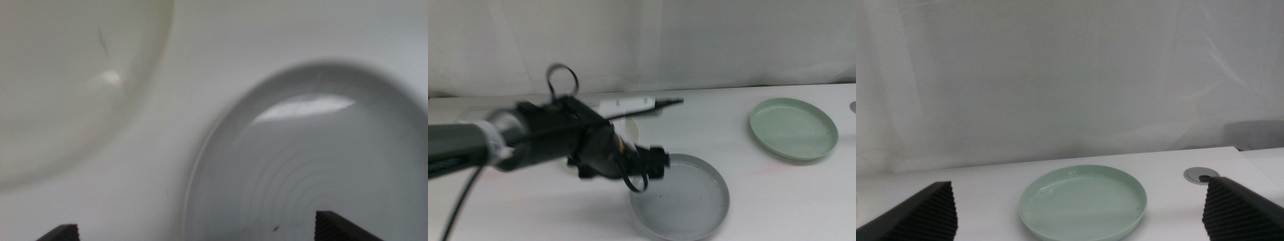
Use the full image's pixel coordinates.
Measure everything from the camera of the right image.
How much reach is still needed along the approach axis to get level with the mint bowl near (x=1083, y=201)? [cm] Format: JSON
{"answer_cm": 28.6}
